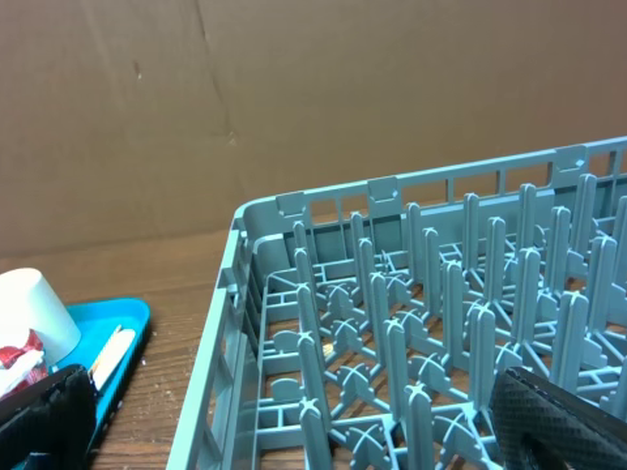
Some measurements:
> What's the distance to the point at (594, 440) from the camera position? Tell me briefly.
Depth: 2.6 inches.
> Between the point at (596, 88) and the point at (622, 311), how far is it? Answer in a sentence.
My estimate is 13.7 inches.
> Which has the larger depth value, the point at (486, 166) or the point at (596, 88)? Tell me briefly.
Probably the point at (596, 88).
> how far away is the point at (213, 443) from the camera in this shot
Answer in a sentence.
The depth is 8.0 inches.
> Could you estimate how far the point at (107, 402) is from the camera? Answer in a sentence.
The depth is 13.1 inches.
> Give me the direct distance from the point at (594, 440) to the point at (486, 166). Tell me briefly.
Best guess: 15.5 inches.
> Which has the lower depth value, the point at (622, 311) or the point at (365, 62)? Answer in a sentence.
The point at (622, 311) sits closer.
